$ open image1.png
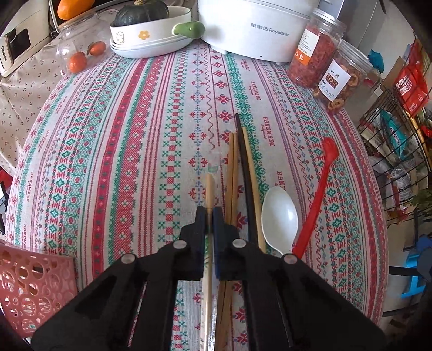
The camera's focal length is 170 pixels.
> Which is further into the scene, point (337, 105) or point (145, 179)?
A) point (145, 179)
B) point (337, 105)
B
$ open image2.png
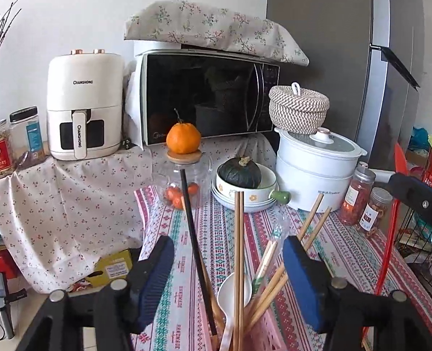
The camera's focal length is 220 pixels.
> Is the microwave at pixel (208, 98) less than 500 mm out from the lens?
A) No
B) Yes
A
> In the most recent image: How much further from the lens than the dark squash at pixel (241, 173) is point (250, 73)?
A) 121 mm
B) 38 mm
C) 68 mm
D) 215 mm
A
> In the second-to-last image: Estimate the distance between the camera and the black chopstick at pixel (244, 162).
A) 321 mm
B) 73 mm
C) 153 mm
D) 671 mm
C
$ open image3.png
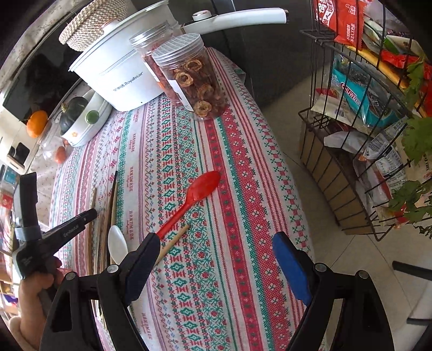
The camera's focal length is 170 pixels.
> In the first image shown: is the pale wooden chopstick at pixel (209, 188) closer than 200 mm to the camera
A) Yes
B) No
A
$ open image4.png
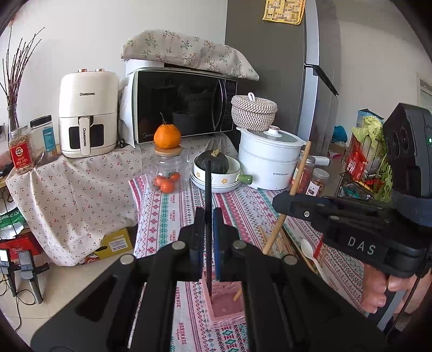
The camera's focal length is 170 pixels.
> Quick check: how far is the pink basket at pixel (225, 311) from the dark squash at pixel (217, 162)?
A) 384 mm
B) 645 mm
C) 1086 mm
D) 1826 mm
A
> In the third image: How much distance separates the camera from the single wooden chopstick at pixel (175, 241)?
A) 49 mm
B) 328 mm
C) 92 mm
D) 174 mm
D
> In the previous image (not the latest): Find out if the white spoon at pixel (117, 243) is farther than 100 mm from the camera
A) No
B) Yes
B
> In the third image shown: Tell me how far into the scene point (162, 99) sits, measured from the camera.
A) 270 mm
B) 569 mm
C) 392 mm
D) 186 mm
A
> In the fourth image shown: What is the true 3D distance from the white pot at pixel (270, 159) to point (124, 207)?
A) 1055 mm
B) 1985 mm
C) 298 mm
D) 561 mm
D
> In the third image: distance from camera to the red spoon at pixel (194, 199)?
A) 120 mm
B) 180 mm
B
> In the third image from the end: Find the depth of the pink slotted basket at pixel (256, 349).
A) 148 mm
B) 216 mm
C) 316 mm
B
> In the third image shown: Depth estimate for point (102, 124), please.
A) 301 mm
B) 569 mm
A
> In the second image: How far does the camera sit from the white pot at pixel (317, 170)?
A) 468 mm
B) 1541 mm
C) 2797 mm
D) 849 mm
A
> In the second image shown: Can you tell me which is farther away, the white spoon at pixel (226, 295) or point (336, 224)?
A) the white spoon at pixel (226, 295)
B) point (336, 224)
B
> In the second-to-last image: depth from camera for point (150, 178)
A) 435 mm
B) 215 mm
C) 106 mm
B
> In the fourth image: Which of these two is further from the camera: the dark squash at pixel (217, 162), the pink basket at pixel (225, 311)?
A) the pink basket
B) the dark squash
B
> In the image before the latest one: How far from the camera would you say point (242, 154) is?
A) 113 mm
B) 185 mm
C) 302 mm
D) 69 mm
B
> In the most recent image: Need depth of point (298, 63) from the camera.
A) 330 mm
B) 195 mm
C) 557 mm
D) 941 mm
C
